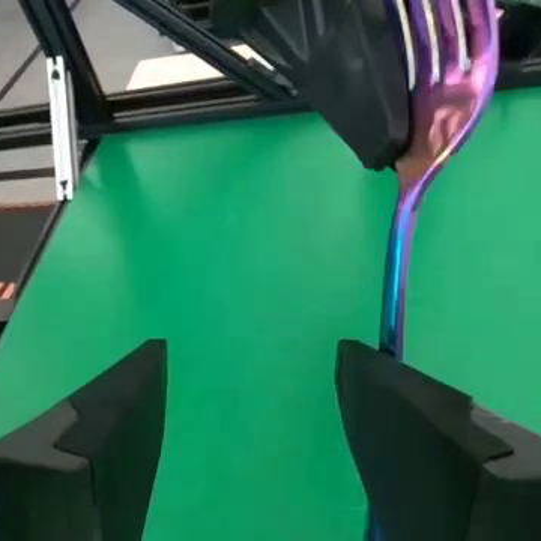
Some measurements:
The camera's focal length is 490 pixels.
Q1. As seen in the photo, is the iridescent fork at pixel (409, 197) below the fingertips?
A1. No.

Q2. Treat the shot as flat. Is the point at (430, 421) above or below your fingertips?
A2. Below.

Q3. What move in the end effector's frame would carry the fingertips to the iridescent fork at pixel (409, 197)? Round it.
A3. Right 4 cm, up 3 cm, forward 2 cm.

